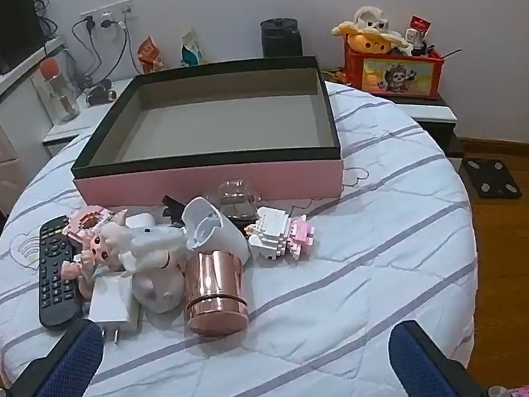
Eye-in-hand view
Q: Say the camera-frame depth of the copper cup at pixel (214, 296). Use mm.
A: 236 millimeters.
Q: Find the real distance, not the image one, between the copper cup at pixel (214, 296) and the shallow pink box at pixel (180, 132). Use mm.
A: 276 millimeters.
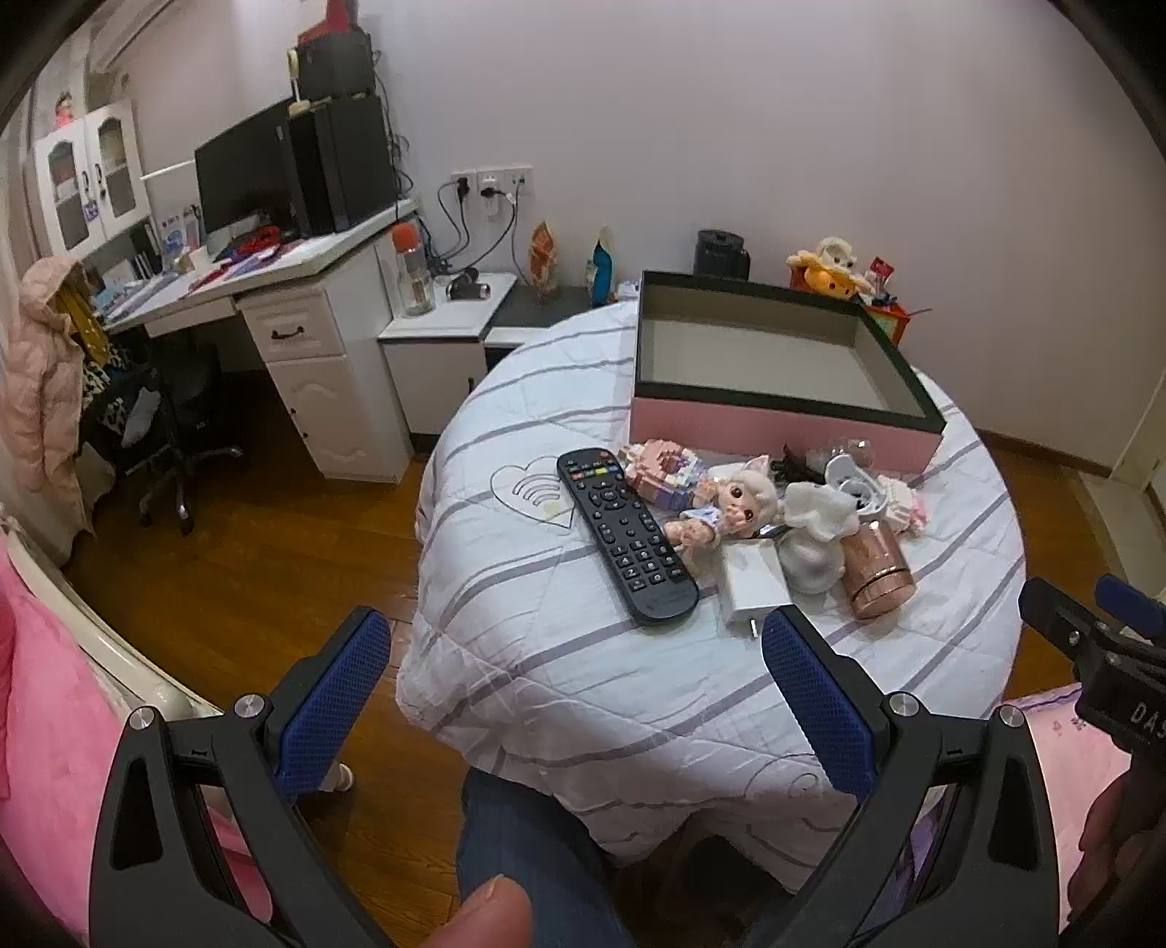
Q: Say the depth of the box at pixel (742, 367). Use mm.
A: 426 millimeters.
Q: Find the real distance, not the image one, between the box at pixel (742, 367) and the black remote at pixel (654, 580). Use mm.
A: 275 millimeters.
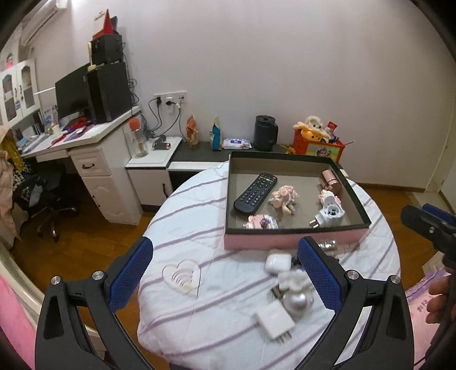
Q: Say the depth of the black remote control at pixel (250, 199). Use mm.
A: 346 millimeters.
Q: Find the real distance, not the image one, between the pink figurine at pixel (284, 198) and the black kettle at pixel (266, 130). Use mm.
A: 838 millimeters.
